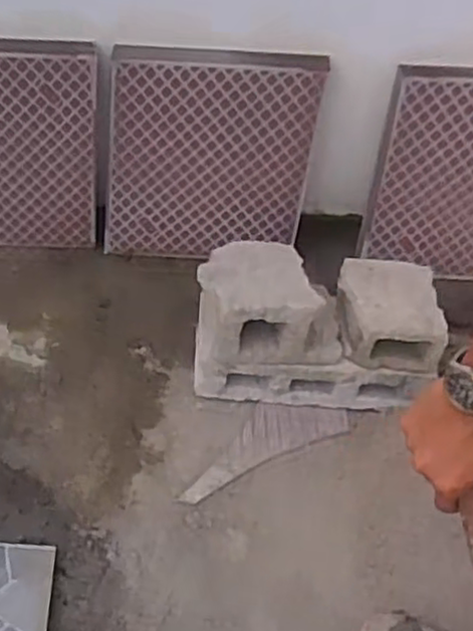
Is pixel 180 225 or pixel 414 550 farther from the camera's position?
pixel 180 225

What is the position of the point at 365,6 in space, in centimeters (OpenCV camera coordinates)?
(18.9, -47.3, 122.6)

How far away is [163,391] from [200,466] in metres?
0.163

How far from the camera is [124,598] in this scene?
38.67 inches

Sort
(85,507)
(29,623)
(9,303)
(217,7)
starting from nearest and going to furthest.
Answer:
(29,623)
(85,507)
(217,7)
(9,303)

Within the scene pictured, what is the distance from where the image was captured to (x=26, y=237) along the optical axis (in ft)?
4.631

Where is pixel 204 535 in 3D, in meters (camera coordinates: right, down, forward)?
(-0.051, 0.337, 1.082)

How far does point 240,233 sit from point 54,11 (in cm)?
52.0

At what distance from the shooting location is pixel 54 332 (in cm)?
129.7

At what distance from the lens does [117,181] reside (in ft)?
4.477

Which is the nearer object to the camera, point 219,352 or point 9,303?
point 219,352

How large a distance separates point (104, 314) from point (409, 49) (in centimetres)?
68.6

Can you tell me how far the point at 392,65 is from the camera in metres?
1.356

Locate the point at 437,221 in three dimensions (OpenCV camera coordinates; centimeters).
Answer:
(37.0, -17.1, 147.8)

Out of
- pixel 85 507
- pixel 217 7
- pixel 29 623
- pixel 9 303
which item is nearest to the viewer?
pixel 29 623

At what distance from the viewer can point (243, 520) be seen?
1.115 metres

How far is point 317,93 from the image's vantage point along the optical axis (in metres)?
1.330

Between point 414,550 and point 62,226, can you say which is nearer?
point 414,550

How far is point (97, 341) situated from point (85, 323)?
0.048m

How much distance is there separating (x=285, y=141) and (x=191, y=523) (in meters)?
0.704

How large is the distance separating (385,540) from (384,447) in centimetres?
16.8

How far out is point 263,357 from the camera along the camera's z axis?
46.89 inches

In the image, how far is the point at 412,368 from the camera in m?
1.228
